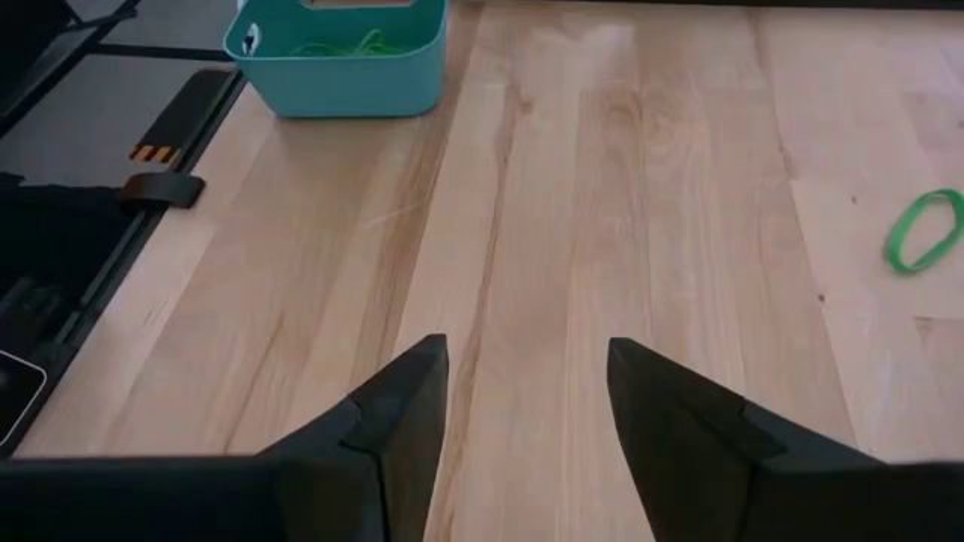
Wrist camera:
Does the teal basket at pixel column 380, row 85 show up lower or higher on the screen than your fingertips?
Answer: In the photo, the teal basket at pixel column 380, row 85 appears higher than the fingertips.
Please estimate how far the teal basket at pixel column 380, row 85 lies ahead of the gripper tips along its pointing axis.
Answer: Approx. 10.6 in.
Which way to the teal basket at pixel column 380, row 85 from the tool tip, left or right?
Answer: It's left for the teal basket at pixel column 380, row 85.
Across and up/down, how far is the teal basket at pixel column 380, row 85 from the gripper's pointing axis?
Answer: Go 3.3 in to the left and 2.3 in up.
